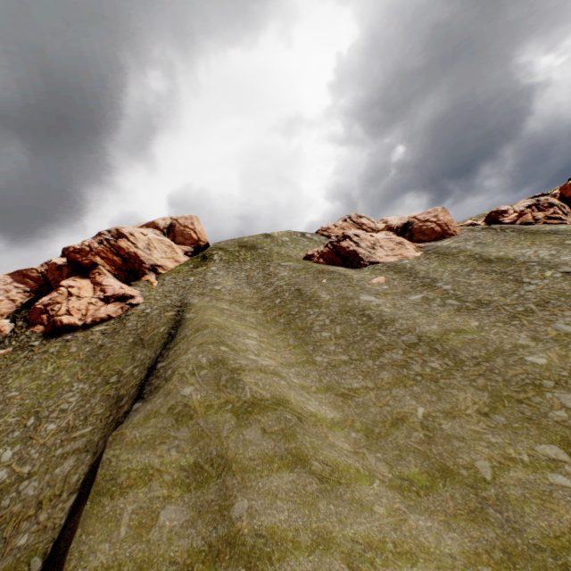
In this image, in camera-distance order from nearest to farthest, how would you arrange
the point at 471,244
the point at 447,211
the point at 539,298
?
the point at 539,298 < the point at 471,244 < the point at 447,211

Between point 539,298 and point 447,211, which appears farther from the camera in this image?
point 447,211

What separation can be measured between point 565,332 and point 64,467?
36470mm

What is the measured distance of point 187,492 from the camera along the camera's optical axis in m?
12.0

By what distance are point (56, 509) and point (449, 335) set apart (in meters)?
28.8

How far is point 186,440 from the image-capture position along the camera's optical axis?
14.1 m

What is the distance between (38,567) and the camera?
13852mm

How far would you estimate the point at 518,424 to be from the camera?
1518 cm

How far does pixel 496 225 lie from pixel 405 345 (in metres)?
32.9

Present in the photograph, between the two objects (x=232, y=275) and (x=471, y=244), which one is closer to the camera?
(x=471, y=244)

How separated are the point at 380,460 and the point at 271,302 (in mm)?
23584

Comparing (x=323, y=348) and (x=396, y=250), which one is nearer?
(x=323, y=348)

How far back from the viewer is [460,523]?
37.2 feet

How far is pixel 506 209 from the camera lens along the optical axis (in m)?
47.2

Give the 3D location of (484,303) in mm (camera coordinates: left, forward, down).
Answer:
(-18290, 26188, 1678)

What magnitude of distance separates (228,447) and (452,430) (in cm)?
1186

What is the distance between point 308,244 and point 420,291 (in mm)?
34997

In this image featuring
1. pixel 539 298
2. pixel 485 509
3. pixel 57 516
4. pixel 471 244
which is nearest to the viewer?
pixel 485 509

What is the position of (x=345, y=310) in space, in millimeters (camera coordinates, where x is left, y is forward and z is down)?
(-6157, 29188, 2600)

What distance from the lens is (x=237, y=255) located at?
54.8m

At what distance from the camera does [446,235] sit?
4450cm

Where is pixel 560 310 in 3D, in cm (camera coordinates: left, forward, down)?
(-2165, 2245, 193)

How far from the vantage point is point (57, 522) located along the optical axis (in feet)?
52.4
